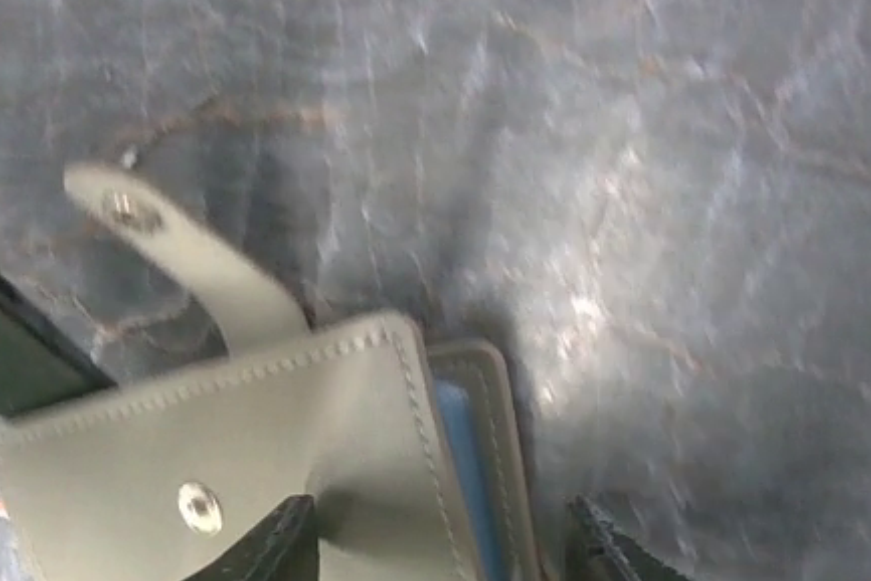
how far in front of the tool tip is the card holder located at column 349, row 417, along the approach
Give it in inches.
0.4
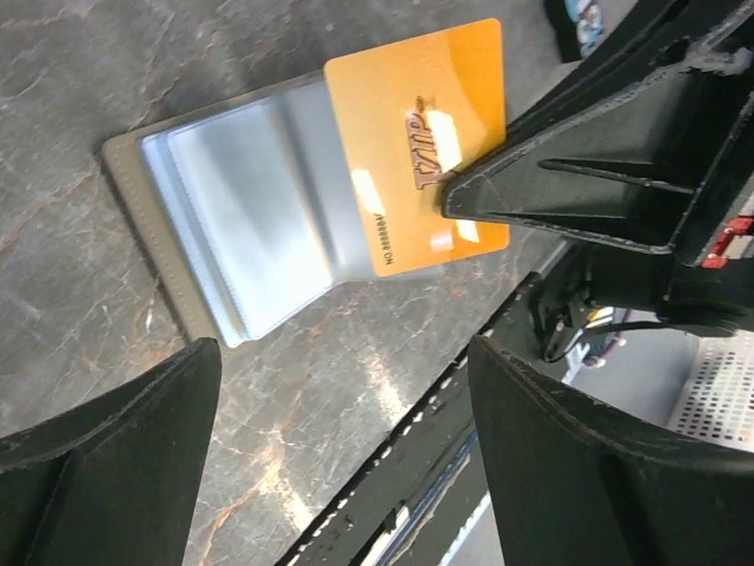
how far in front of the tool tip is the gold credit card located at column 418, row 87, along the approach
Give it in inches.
2.6
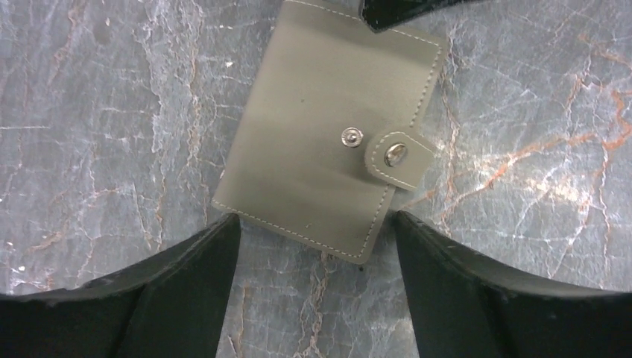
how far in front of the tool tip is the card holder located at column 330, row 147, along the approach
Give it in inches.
0.9
